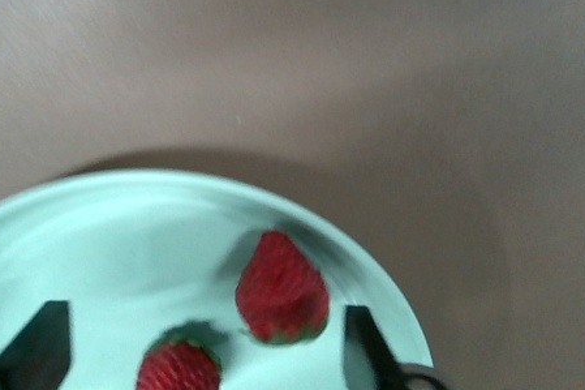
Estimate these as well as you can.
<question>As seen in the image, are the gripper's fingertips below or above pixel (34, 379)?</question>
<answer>above</answer>
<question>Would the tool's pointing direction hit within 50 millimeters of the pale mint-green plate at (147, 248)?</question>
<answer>yes</answer>
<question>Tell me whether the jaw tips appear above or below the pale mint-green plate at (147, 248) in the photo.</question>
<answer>below</answer>
